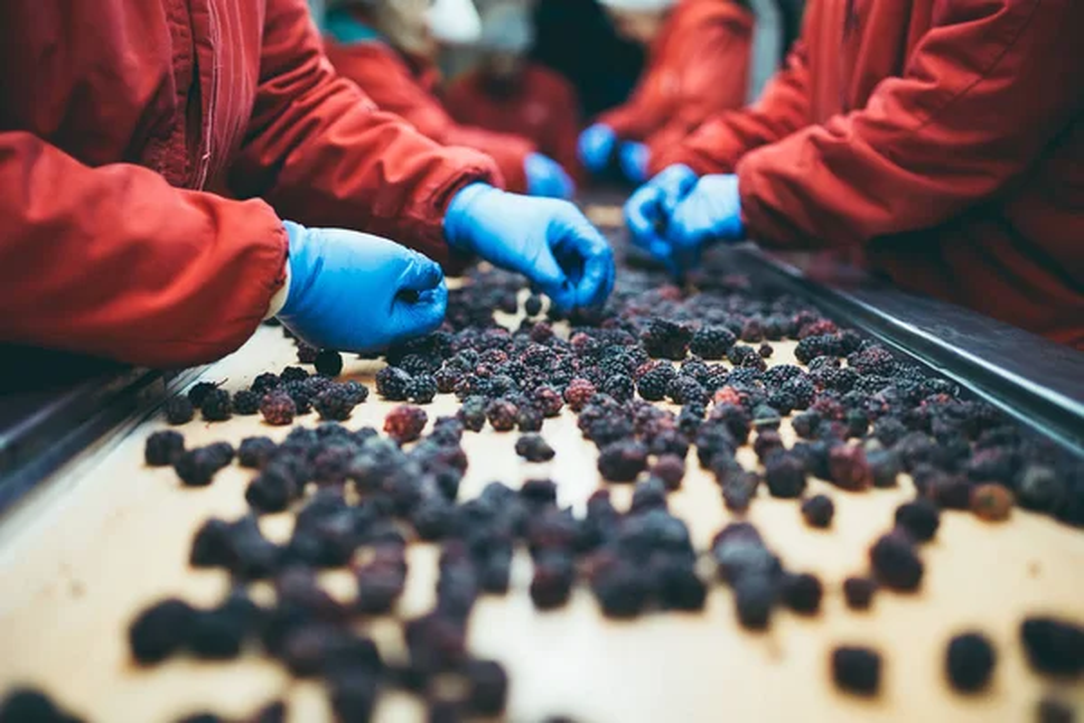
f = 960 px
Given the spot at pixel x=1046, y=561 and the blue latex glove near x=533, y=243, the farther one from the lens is the blue latex glove near x=533, y=243.
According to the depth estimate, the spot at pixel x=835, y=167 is 67.6 cm from the camera.
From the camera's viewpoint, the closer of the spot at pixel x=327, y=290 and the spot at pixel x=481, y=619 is the spot at pixel x=481, y=619.
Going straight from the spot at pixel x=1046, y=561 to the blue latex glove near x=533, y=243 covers 38.9 cm.
